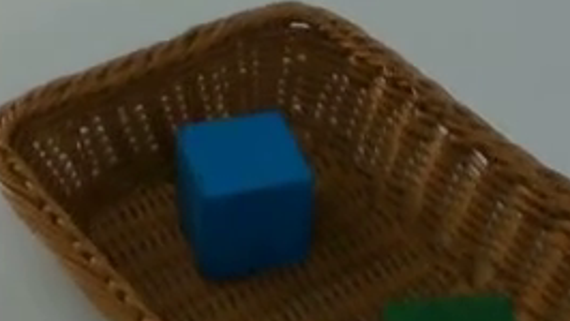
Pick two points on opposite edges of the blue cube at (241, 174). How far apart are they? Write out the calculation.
True size ≈ 6.8 cm
Opposite edges: (232, 119), (259, 271)
Apparent size = √((259 - 232)² + (271 - 119)²) = 154 px
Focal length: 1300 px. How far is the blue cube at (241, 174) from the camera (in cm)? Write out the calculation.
Distance from the camera = focal length · true size / apparent size = 1300 · 6.8 / 154 = 57.4 cm
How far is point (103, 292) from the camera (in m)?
0.50
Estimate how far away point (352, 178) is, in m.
0.63
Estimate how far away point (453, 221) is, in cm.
58.5
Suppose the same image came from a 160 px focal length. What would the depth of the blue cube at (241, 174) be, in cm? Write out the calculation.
Distance from the camera = focal length · true size / apparent size = 160 · 6.8 / 154 = 7.1 cm
